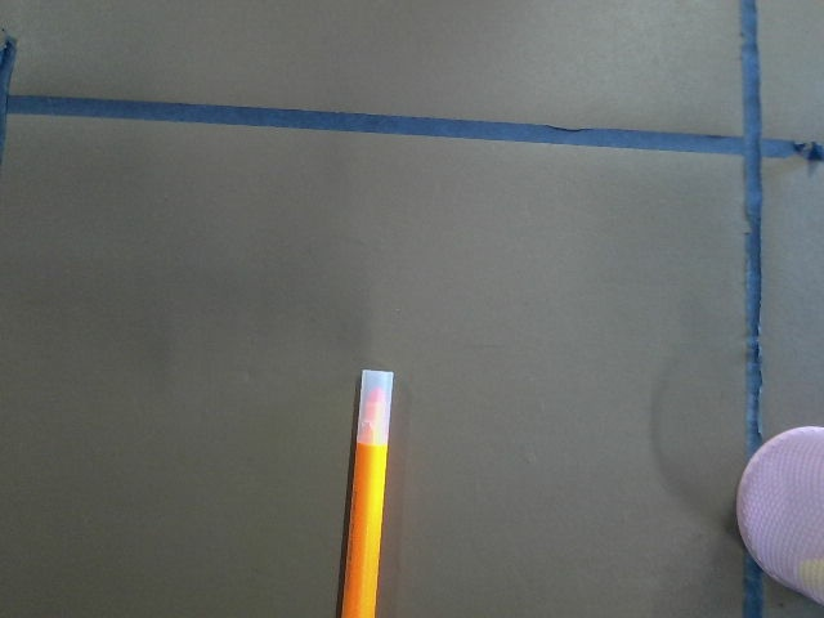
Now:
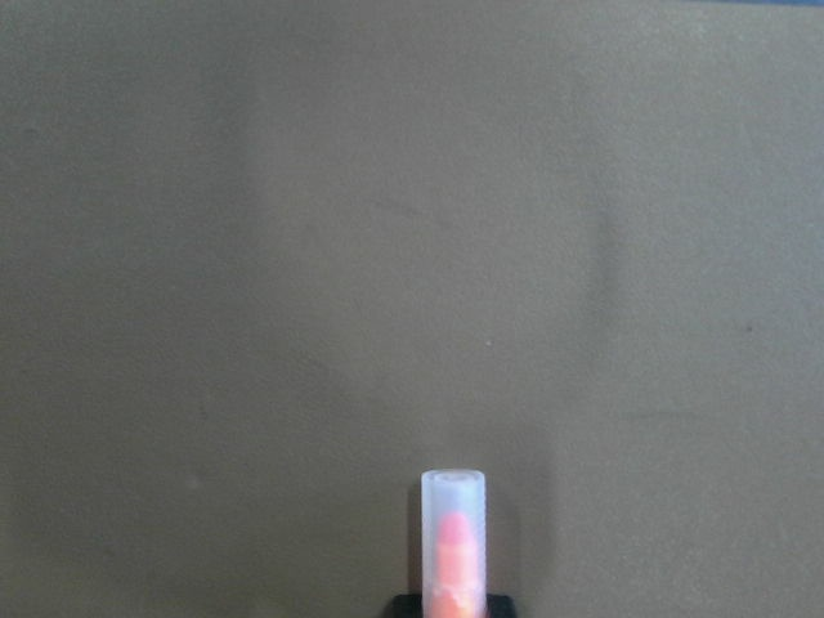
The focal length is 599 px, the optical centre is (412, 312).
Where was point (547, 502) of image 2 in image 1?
[426, 389]
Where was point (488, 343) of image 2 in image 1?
[398, 309]
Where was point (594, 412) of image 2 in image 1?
[450, 344]
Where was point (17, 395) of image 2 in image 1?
[156, 333]
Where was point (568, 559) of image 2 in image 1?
[436, 417]
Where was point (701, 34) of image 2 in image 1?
[506, 158]
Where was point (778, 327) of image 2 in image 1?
[541, 303]
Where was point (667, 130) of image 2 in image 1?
[488, 206]
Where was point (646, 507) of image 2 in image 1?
[475, 391]
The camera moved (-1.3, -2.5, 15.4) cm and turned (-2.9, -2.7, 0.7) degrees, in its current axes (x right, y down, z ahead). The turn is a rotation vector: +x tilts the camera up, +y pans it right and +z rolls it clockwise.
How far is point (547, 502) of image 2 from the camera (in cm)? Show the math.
Same point in image 1: (426, 389)
Lens distortion: small
Corrected for the turn = (426, 389) rotated by (2.9, 2.7, -0.7) degrees = (455, 358)
Parallax in y = 358 − 502 = -144 px
Pixels from centre = 358 − 312 = 46 px
Depth = (focal length × move down − pixels from centre × move ahead) ÷ parallax = (599 × (-2.5) − 46 × 15.4) ÷ (-144) = (-1497.5 − 708.4) ÷ (-144) = -2205.9 ÷ (-144) = 15.3 cm
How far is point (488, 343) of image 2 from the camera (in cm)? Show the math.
Same point in image 1: (398, 309)
Lens distortion: small
Corrected for the turn = (398, 309) rotated by (2.9, 2.7, -0.7) degrees = (426, 279)
Parallax in y = 279 − 343 = -64 px
Pixels from centre = 279 − 312 = -33 px
Depth = (focal length × move down − pixels from centre × move ahead) ÷ parallax = (599 × (-2.5) − (-33) × 15.4) ÷ (-64) = (-1497.5 − (-508.2)) ÷ (-64) = -989.3 ÷ (-64) = 15.5 cm
